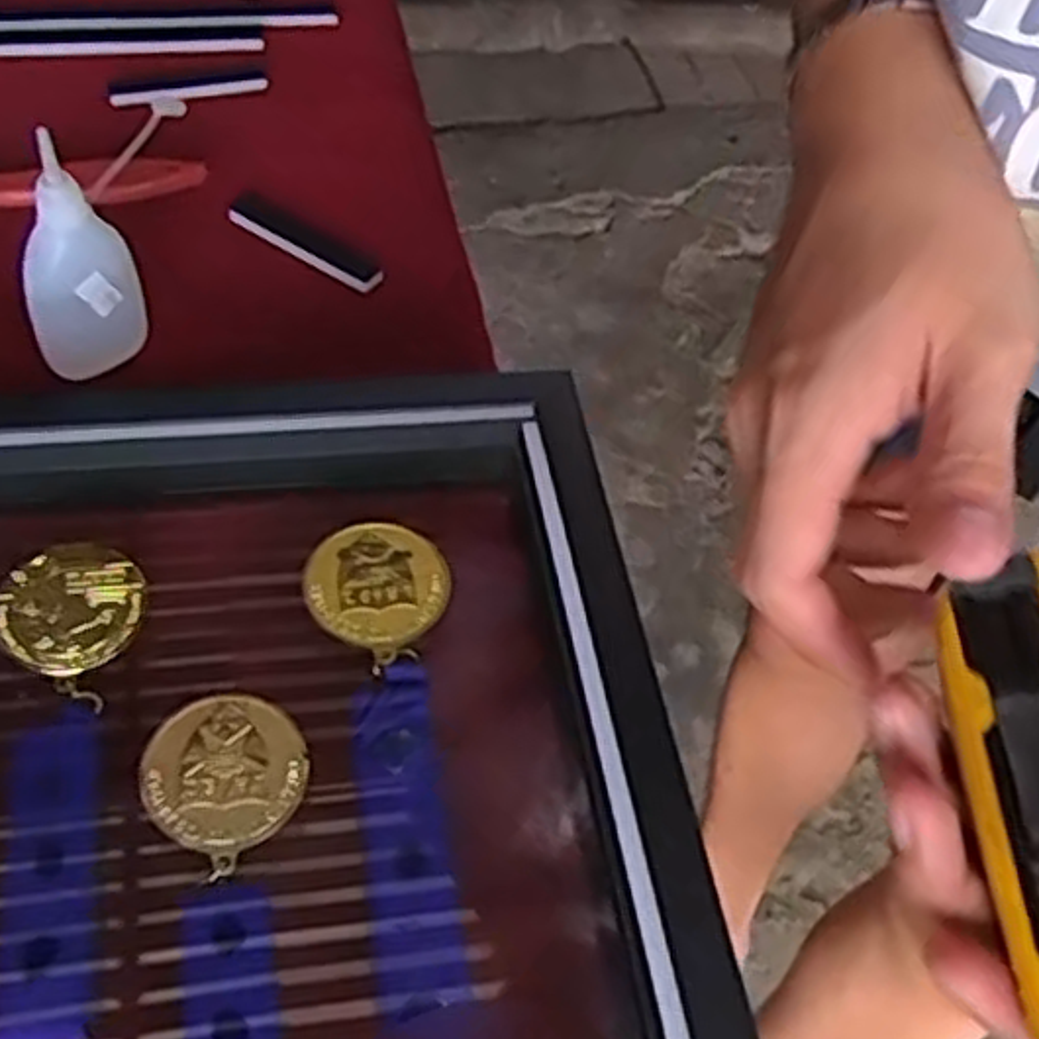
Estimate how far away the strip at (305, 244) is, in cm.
53.1
